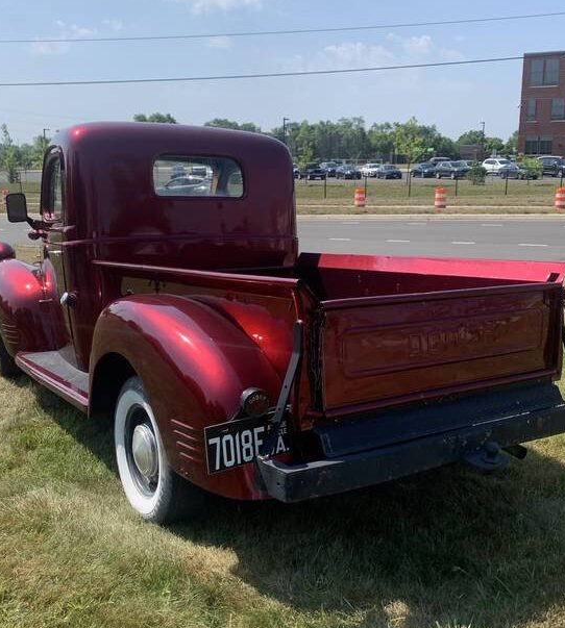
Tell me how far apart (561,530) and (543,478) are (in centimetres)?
60

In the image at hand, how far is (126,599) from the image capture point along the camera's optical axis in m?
2.72

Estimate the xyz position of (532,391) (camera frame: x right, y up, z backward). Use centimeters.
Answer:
(119, -37, -335)

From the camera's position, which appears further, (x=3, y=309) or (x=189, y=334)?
(x=3, y=309)

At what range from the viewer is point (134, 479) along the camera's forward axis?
11.6ft

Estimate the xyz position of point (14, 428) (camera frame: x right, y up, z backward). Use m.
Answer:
(-1.75, -0.75, -4.63)

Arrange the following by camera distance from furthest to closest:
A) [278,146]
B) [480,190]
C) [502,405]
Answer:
[480,190] → [278,146] → [502,405]

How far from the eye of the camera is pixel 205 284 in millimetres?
3154

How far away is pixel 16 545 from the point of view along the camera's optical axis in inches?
123

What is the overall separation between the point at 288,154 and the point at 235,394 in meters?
2.74

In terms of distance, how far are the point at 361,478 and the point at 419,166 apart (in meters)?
57.8

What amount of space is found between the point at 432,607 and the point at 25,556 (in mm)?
1712

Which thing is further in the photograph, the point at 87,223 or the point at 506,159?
the point at 506,159

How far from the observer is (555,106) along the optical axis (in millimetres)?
74357

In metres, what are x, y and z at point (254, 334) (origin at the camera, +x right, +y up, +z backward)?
(-0.11, -0.09, -2.91)

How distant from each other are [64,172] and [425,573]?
10.2ft

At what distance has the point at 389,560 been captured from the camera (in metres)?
3.01

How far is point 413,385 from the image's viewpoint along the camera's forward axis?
2924 millimetres

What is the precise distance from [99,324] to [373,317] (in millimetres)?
1458

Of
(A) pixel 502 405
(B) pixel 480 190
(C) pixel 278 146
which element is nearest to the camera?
(A) pixel 502 405

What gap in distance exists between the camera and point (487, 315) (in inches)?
122

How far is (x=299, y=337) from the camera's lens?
2.57 m

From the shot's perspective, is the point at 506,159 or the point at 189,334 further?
the point at 506,159
